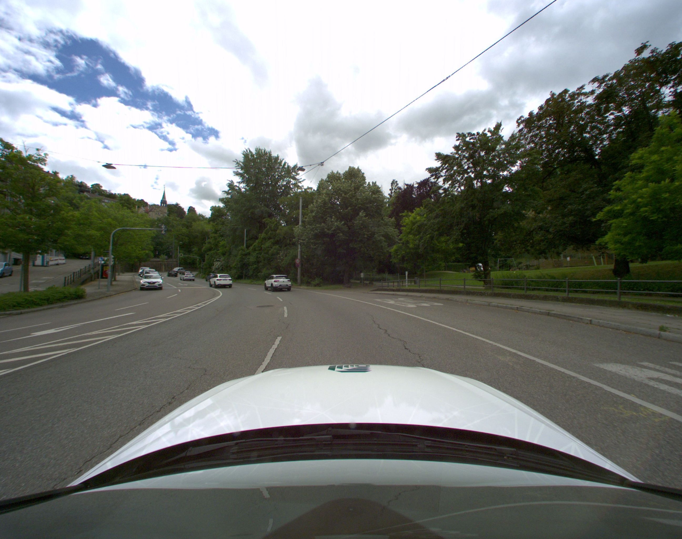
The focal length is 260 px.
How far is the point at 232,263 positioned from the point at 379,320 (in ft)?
148

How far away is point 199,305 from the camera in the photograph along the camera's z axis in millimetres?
13539

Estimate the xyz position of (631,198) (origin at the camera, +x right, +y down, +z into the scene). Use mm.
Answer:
(11220, -2698, 10019)

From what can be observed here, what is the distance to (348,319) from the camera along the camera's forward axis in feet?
27.1

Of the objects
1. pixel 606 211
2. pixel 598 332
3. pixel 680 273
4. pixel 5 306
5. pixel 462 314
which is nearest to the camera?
pixel 598 332

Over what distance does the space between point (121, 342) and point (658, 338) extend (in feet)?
38.7

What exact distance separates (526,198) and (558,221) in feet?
10.9

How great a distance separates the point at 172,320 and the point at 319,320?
540cm

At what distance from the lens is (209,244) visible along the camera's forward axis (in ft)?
218

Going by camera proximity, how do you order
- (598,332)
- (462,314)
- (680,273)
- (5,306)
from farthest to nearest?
1. (680,273)
2. (5,306)
3. (462,314)
4. (598,332)

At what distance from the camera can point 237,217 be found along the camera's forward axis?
53.9m

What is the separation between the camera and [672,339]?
4.94 m

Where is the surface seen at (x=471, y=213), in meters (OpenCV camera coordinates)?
(7.44, -3.19, 15.03)

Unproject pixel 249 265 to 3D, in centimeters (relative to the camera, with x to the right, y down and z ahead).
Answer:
(-1617, -37, 4295)

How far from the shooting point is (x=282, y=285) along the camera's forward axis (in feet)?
75.8

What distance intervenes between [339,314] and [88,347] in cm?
658

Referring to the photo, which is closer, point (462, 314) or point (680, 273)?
point (462, 314)

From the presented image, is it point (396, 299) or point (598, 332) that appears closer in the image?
point (598, 332)

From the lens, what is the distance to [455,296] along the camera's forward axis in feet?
45.4

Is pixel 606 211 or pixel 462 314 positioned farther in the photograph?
pixel 606 211

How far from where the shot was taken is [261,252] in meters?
42.2

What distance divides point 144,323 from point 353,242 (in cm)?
2358

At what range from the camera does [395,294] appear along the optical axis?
17453 millimetres
